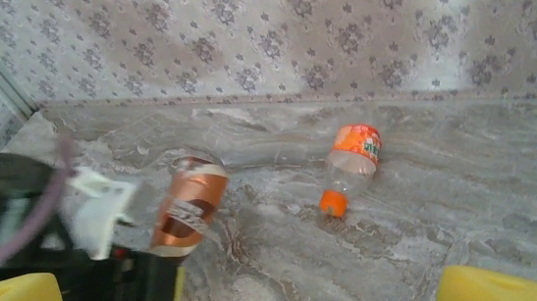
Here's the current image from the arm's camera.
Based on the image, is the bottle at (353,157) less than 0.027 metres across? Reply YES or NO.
NO.
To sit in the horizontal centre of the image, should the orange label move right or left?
Left.
